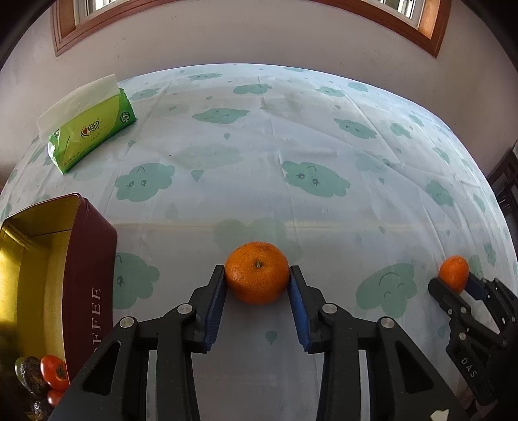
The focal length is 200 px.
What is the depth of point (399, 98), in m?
0.377
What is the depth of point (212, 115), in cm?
22.4
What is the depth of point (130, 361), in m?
0.044
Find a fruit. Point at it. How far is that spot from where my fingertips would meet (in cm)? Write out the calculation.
Where the fingertips would meet: pixel (257, 272), depth ≈ 13.1 cm
Fruit: pixel (256, 268), depth ≈ 10.2 cm
Forward = object depth - fingertip depth = 10.2 - 13.1 = -2.9 cm
Right of the fingertips ≈ -0.1 cm
Down from the fingertips ≈ -1.0 cm
Straight-line distance = √(forward² + right² + down²) = √((-2.9)² + (-0.1)² + (-1.0)²) = 3.1 cm
